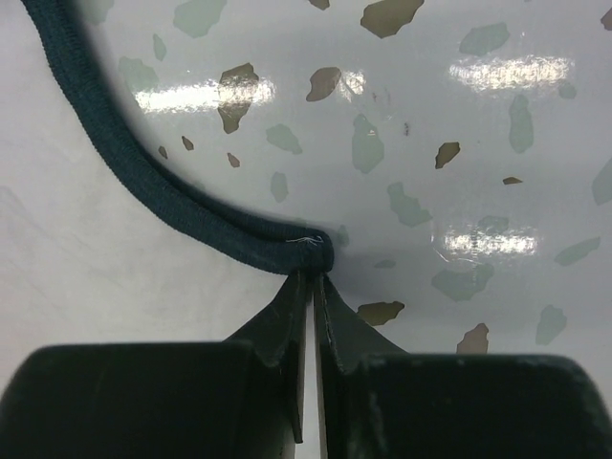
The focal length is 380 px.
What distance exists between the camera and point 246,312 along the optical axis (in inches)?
6.62

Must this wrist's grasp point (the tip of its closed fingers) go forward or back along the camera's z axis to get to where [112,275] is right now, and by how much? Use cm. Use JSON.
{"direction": "forward", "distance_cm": 2.8}

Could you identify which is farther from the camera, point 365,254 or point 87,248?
point 87,248

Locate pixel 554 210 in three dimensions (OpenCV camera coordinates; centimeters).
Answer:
(8.2, -0.8, 12.7)

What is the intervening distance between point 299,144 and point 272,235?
3.8 cm

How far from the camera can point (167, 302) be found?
17.6 centimetres

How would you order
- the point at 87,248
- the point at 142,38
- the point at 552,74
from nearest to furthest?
the point at 552,74, the point at 142,38, the point at 87,248

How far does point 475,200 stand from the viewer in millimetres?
131

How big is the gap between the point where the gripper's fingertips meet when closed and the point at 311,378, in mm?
54

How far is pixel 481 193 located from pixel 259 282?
0.307 feet

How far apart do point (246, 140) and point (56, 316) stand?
0.476 ft

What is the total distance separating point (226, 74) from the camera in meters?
0.134

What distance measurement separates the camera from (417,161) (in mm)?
130

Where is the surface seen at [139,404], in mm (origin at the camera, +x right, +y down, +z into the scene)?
(-14, 14, 30)

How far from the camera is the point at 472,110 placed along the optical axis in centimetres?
12.1

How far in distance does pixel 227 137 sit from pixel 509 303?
0.124 meters

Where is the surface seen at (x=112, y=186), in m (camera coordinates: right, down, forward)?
(-0.086, -0.021, 0.160)

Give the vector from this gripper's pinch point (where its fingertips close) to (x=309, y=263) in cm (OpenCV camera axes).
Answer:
(0.0, -0.7, -0.2)

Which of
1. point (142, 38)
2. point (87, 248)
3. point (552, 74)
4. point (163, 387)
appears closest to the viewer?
point (163, 387)

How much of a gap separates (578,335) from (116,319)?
204mm

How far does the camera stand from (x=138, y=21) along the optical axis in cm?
13.4

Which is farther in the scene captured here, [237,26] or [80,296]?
[80,296]

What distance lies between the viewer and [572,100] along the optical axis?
11.4 cm

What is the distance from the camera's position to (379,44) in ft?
0.395

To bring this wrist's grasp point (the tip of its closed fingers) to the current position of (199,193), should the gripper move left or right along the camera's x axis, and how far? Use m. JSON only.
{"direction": "left", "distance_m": 0.045}

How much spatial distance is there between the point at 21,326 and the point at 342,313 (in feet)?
0.656

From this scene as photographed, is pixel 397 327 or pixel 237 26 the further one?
pixel 397 327
